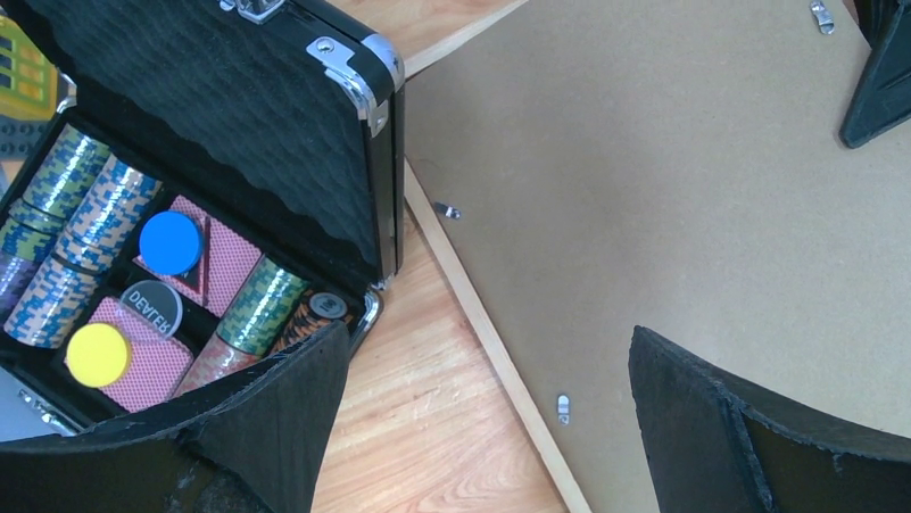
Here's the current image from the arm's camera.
The gap between the jaw tips and the metal clip at (821,25) is about 40 cm.
Measured at the fingertips, my distance to the black case at (242,97) is 21 cm.
